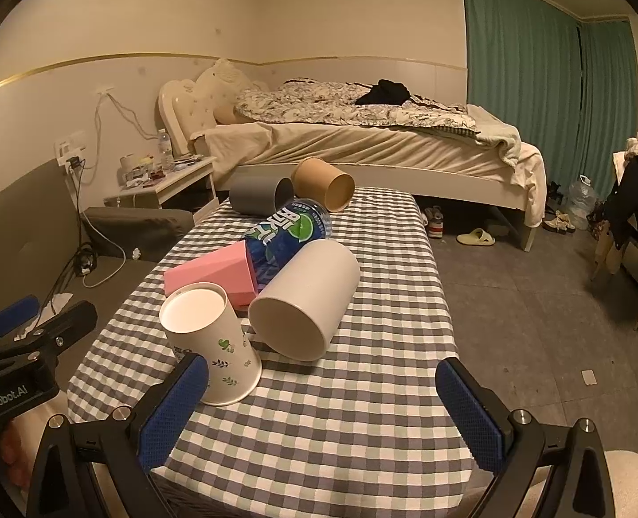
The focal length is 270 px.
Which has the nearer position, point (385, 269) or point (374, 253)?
point (385, 269)

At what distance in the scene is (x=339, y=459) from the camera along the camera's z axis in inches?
5.84

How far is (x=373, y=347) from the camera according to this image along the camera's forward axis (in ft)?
0.76

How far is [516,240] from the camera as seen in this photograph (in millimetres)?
1350

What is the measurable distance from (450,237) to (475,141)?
55.6 cm

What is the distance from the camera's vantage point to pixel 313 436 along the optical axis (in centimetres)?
16.4

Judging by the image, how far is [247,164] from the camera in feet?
4.38

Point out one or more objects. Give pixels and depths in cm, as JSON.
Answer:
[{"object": "pink faceted cup", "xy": [217, 274], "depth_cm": 25.1}, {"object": "brown cup", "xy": [323, 184], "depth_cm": 43.3}, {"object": "checked table", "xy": [368, 401], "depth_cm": 18.6}, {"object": "dark grey cup", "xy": [257, 195], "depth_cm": 43.3}, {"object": "light grey cup", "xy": [306, 299], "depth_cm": 19.5}, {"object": "blue-labelled bottle", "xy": [288, 235], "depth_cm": 29.3}]

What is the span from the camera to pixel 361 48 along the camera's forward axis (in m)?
2.02

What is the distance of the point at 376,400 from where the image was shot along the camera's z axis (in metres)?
0.19

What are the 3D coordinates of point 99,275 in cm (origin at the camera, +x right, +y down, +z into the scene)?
(-73.0, 4.0, 69.5)

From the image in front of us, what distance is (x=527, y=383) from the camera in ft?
2.05

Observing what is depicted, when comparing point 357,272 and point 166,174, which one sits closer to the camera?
point 357,272

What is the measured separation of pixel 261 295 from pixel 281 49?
114.09 inches

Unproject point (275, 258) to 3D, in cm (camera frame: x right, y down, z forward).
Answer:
(-4.5, -0.1, 27.9)

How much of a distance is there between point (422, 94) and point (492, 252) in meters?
1.78

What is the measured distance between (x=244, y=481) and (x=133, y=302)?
262 mm

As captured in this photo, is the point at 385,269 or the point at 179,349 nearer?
the point at 179,349
